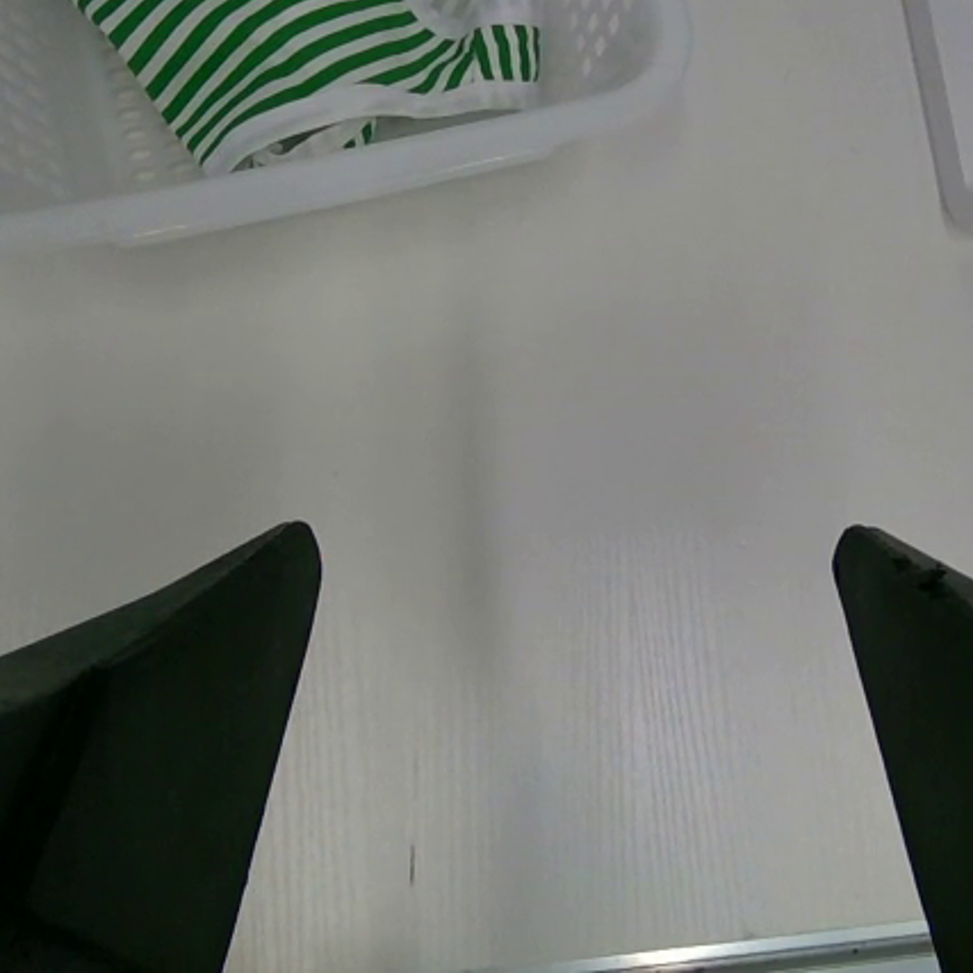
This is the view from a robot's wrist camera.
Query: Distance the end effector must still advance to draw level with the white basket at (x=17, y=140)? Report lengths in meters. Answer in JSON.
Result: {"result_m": 0.21}
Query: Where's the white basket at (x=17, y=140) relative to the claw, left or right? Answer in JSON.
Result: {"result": "left"}
